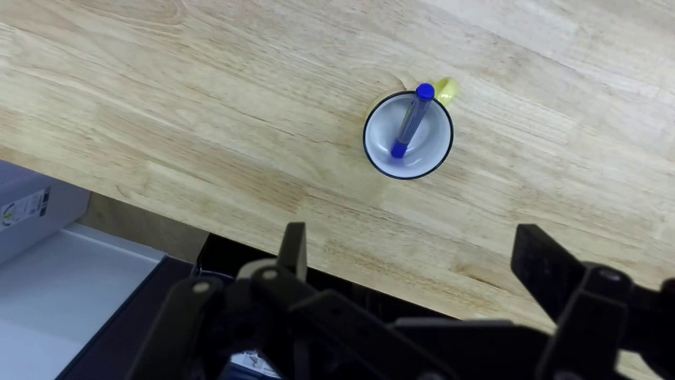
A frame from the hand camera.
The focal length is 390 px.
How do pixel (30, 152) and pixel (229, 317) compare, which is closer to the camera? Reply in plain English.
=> Closer: pixel (229, 317)
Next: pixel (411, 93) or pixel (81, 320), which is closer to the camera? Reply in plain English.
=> Looks like pixel (411, 93).
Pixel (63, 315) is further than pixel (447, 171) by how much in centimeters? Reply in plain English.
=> 45.5 cm.
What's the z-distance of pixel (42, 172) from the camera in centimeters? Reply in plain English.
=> I'd say 51.6 cm.
